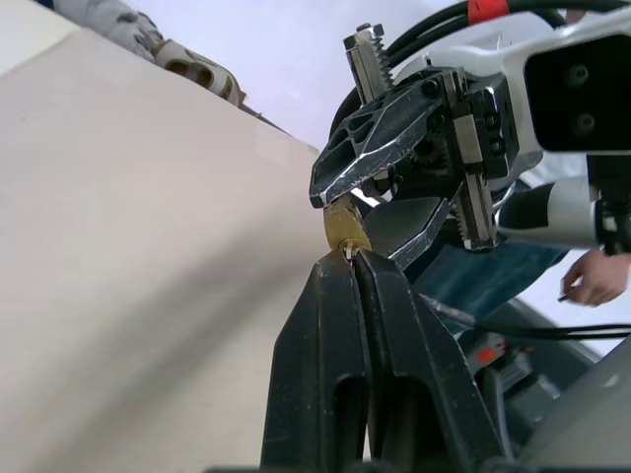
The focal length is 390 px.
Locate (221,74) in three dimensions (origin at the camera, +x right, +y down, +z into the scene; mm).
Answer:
(-202, -350, 827)

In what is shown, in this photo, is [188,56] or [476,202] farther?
[188,56]

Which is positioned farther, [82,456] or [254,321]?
[254,321]

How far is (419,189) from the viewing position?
0.522 feet

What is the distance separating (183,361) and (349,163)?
17.4cm

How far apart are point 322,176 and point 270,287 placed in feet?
0.699

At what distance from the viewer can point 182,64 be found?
0.808 metres

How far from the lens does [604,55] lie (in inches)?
4.70

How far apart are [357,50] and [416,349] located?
0.397 feet

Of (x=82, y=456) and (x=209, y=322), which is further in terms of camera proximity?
(x=209, y=322)

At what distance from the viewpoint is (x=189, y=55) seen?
82.0 cm

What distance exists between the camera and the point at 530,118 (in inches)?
5.59

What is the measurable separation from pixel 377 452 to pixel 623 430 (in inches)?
10.14

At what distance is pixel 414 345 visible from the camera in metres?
0.063

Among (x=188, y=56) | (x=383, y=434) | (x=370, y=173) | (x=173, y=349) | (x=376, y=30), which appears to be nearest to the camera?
(x=383, y=434)

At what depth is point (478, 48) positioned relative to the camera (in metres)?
0.150

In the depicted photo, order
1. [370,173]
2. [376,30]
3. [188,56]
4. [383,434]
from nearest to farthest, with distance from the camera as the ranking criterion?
[383,434] < [370,173] < [376,30] < [188,56]

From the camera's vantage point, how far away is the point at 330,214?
111 millimetres

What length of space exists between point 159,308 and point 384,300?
0.207 metres

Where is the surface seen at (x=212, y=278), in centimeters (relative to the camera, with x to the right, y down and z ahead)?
(-7.6, 3.0, 28.5)

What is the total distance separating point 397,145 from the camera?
0.390ft

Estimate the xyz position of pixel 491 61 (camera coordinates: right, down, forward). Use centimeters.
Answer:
(6.5, -6.6, 14.3)

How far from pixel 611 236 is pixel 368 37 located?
266 millimetres
